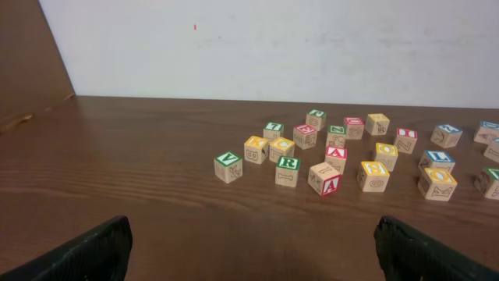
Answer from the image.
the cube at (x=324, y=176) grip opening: 0.046 m
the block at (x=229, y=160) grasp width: 0.040 m
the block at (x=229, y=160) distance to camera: 0.363 m
